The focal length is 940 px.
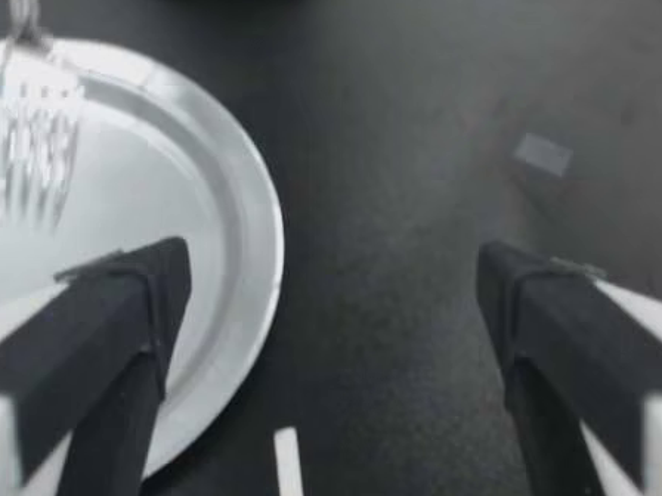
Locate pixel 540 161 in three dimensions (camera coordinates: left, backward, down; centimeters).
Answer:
(-10.8, -48.7, -4.5)

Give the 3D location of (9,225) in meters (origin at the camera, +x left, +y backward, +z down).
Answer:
(0.151, -0.443, -0.011)

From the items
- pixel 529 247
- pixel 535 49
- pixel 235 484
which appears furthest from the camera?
pixel 535 49

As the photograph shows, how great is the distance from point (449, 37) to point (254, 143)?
13.4cm

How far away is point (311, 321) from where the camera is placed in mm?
427

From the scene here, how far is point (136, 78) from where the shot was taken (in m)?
0.481

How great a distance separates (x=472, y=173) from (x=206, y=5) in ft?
0.591

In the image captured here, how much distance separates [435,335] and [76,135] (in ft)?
0.674

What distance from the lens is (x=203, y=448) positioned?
1.285ft

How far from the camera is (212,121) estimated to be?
0.471 m

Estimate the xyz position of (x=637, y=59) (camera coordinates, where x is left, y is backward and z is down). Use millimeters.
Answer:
(-173, -532, -106)

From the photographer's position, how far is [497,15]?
543 mm

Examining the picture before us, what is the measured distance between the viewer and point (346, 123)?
1.614ft

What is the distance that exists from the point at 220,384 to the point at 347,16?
24.0cm

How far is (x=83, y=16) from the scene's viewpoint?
519 mm

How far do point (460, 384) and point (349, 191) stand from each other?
0.114m

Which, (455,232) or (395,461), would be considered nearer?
(395,461)

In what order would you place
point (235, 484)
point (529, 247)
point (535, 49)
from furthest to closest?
1. point (535, 49)
2. point (529, 247)
3. point (235, 484)

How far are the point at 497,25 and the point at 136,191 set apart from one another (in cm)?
22.8

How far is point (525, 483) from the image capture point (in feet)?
1.287

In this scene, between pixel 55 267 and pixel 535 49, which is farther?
pixel 535 49

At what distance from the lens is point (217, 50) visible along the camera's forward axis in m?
0.513

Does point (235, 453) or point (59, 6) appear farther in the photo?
point (59, 6)
